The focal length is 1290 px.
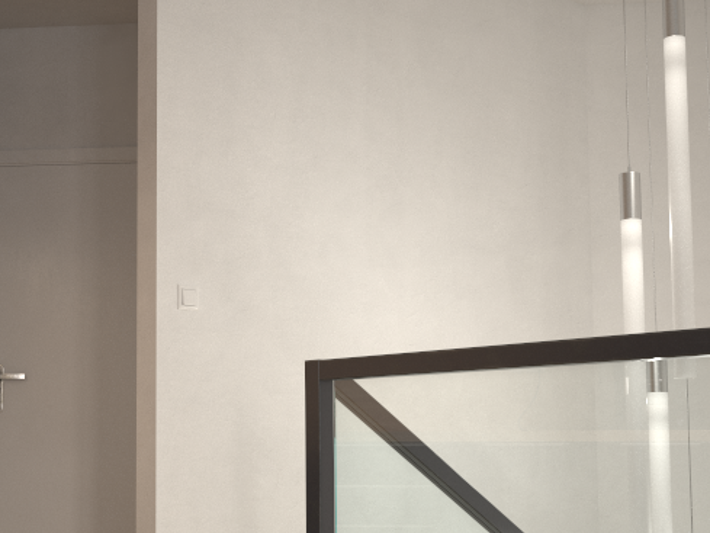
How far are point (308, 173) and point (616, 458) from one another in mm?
2213

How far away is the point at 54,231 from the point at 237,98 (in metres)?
1.69

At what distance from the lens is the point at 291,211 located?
14.6ft

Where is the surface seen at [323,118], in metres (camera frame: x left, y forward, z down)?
(0.12, 4.61, -0.52)

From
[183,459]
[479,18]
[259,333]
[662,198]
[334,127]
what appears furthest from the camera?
[662,198]

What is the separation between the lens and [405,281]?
4.81 m

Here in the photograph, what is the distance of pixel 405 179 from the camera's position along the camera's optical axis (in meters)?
4.87

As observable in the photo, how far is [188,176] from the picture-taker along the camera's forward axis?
164 inches

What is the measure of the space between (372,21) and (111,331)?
1824mm

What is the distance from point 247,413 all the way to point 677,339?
80.5 inches

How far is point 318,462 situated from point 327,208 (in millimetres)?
1606

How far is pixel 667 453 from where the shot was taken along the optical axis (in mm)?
2462

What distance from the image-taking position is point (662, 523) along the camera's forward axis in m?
2.45

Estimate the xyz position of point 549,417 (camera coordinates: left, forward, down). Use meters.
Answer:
(-0.40, 2.67, 0.31)

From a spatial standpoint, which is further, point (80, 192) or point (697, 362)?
point (80, 192)

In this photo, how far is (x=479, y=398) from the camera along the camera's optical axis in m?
2.80

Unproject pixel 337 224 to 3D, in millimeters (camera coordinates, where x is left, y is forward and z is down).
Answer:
(64, 4602, -149)

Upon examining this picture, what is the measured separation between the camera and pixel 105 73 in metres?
5.78

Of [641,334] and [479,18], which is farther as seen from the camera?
[479,18]

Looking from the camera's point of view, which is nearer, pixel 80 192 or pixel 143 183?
pixel 143 183

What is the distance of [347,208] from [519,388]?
2.00 metres

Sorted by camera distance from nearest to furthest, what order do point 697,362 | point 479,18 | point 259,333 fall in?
point 697,362 < point 259,333 < point 479,18

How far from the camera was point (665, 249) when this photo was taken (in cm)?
561
